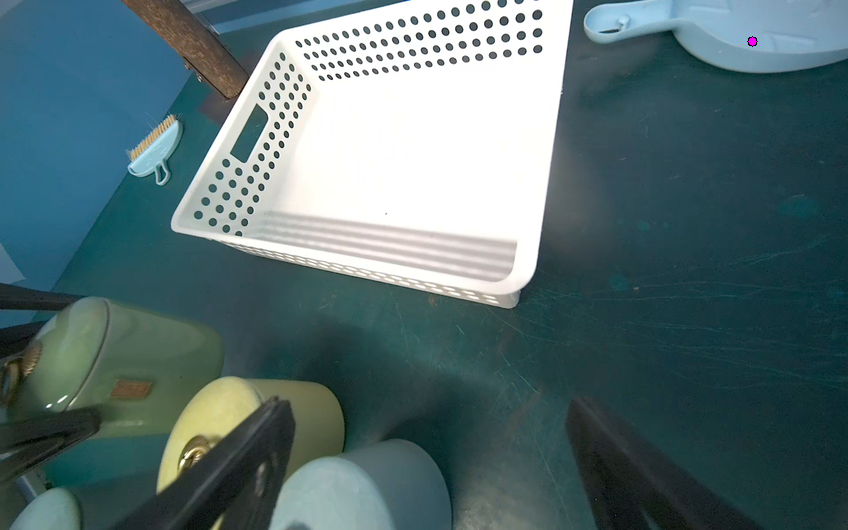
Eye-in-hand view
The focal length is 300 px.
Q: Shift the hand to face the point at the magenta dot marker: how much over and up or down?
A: right by 253mm, then up by 122mm
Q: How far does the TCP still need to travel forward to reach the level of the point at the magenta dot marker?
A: 218mm
